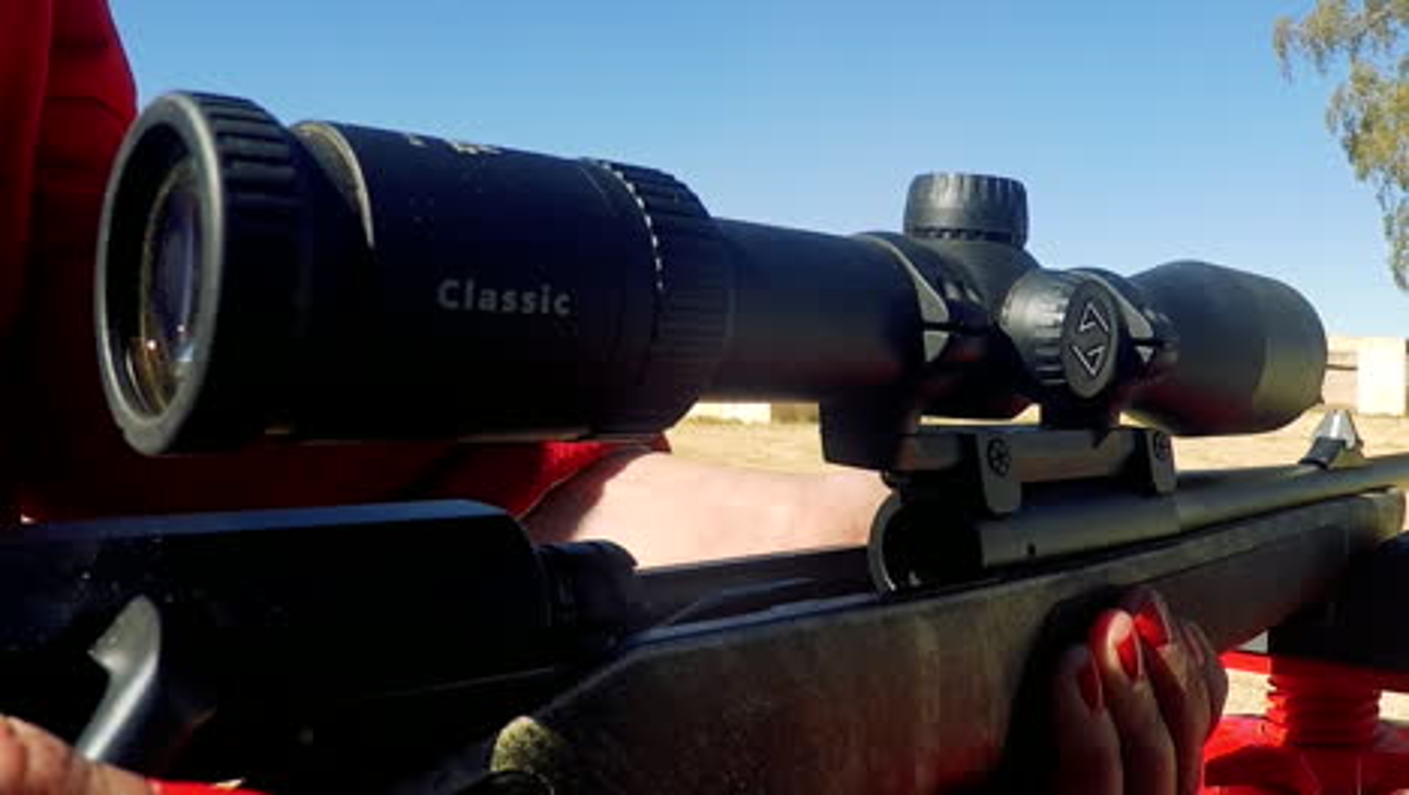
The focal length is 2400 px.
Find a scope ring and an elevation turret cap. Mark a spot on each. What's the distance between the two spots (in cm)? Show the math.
Scope ring: pixel (675, 299), depth ≈ 43.6 cm
Elevation turret cap: pixel (967, 209), depth ≈ 56.7 cm
Offset in the image plane ≈ 7.3 cm
Depth offset = 56.7 − 43.6 = 13.1 cm
Straight-line distance = √(offset in the image plane² + depth offset²) = √(7.3² + 13.1²) = 15.0 cm
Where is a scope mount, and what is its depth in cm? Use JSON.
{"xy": [1013, 498], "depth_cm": 55.2}
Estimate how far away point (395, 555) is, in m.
0.416
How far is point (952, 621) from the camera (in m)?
0.514
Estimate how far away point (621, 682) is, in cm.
43.4
